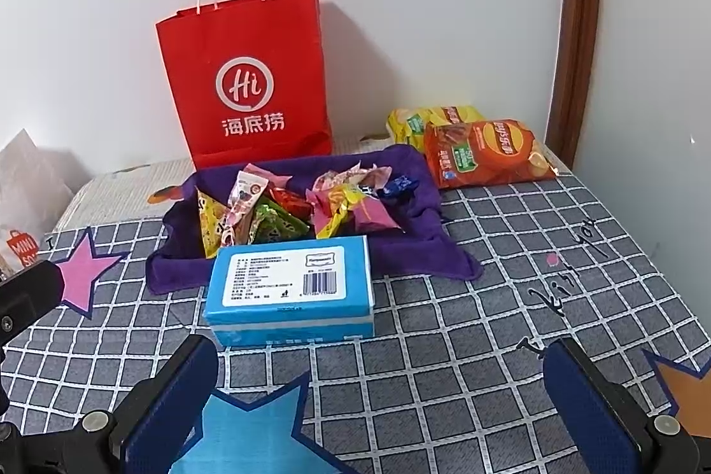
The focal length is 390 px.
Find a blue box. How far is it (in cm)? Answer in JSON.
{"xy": [304, 289], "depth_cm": 34.1}
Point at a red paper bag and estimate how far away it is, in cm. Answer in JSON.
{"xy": [244, 63], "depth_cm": 48.2}
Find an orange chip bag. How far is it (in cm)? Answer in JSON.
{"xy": [495, 151], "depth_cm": 54.7}
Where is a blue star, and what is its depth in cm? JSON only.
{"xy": [244, 453], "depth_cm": 26.8}
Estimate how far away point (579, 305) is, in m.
0.378
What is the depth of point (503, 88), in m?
0.708
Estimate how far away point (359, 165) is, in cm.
56.8
